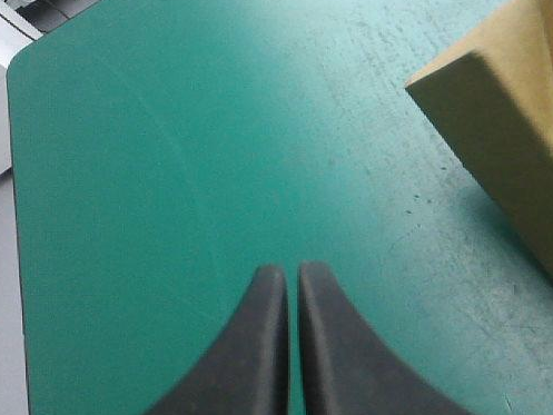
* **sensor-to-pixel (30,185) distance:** 0.590 m.
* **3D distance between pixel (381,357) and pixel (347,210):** 0.354 m.
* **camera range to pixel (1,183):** 1.871 m.
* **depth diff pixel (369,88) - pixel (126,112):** -0.109 m.
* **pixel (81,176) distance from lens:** 0.565 m.
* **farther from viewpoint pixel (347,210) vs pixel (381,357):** Pixel (347,210).
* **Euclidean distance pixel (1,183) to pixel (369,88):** 1.726 m.
